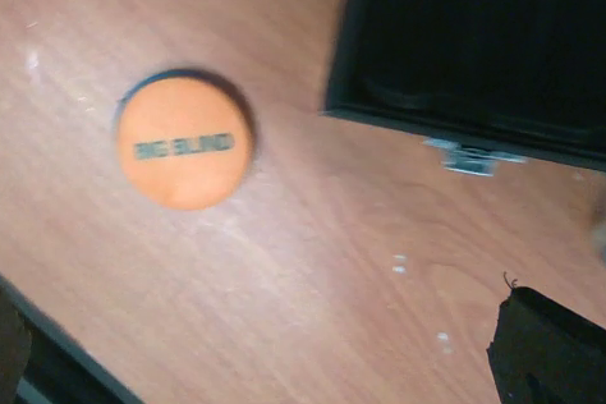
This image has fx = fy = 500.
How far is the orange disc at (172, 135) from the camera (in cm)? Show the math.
Actual size ≈ 4.8 cm
Endpoints: (122, 108), (243, 174)
Size in the image = sqrt((243 - 122)^2 + (174 - 108)^2) = 138 px
Distance from the camera = focal length * actual size / size in the image = 500 * 4.8 / 138 = 17.4 cm
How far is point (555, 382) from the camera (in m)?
0.074
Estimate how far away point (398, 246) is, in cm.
18.3
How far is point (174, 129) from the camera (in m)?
0.174
